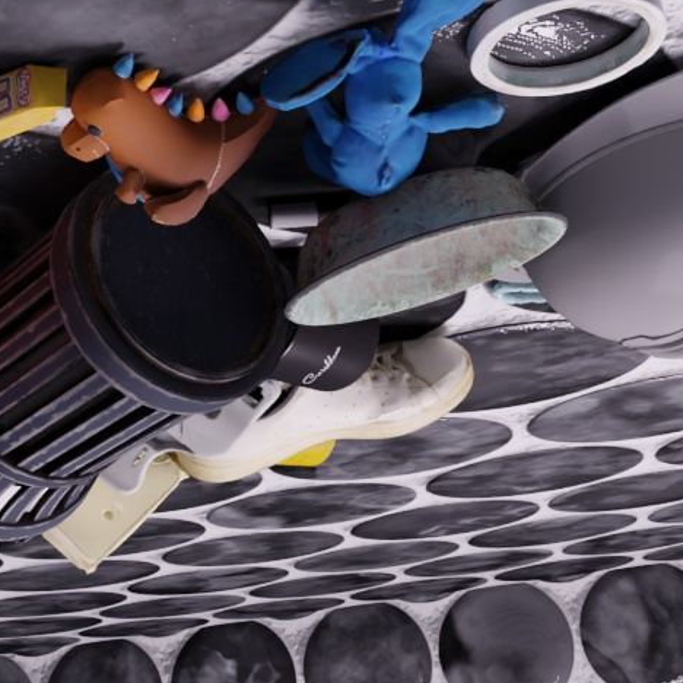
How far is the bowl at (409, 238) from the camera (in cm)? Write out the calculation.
Edges: (289, 320), (554, 212)
Physical size parallel to the image plane ≈ 15.3 cm
Size in pixels = sqrt((554 - 289)^2 + (320 - 212)^2) = 286 px
Focal length ≈ 1340 px
Distance = focal length * physical size / size in pixels = 1340 * 15.3 / 286 = 71.7 cm
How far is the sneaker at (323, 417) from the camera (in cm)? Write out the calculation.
Edges: (191, 477), (466, 350)
Physical size parallel to the image plane ≈ 23.3 cm
Size in pixels = sqrt((466 - 191)^2 + (477 - 350)^2) = 303 px
Distance = focal length * physical size / size in pixels = 1340 * 23.3 / 303 = 103.0 cm
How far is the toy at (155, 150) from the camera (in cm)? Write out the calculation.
Edges: (78, 81), (232, 177)
Physical size parallel to the image plane ≈ 8.7 cm
Size in pixels = sqrt((232 - 78)^2 + (177 - 81)^2) = 181 px
Distance = focal length * physical size / size in pixels = 1340 * 8.7 / 181 = 64.4 cm
